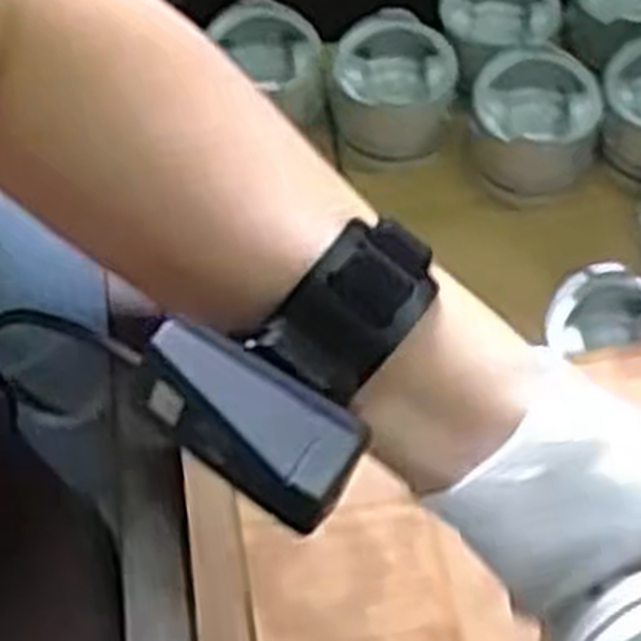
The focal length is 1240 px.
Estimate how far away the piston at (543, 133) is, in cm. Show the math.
Opposite edges: (535, 47), (535, 200)
Real size ≈ 13.0 cm
Size in the image = 200 − 47 = 153 px
Depth = focal length × real size ÷ size in the image = 1240 × 13.0 ÷ 153 = 105.4 cm
